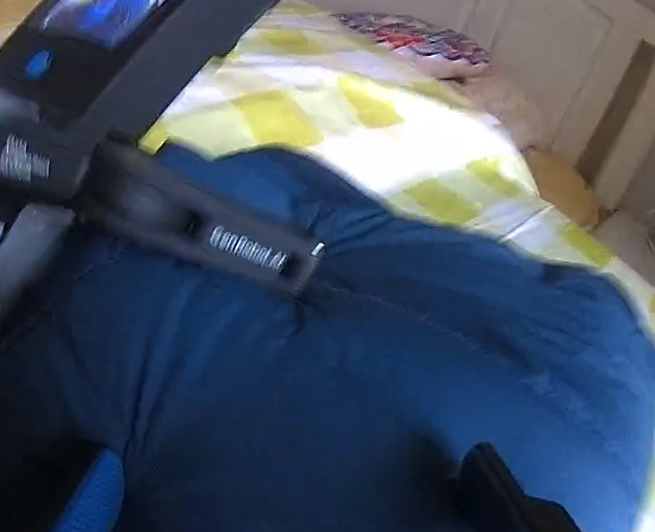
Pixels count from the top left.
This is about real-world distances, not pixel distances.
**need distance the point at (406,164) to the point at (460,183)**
0.057m

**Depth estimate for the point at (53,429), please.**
0.107m

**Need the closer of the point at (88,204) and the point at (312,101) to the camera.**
The point at (88,204)

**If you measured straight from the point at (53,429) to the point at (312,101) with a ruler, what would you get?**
0.351m

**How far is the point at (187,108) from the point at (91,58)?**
0.199m

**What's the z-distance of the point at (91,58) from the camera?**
0.141m

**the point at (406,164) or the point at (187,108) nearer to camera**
The point at (187,108)

